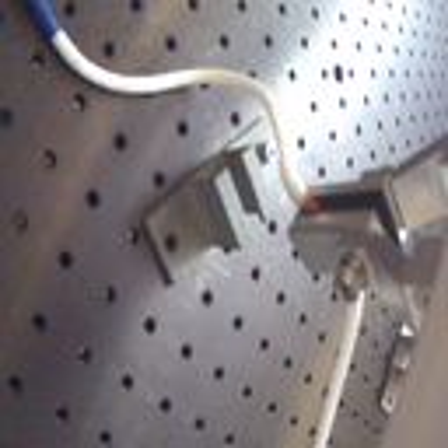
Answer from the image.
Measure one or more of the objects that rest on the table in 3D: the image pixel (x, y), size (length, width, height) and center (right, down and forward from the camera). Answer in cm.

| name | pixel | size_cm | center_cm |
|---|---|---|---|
| gray metal bracket | [215, 204] | [8.1, 3.1, 3.0] | [0.2, -1.0, 18.9] |

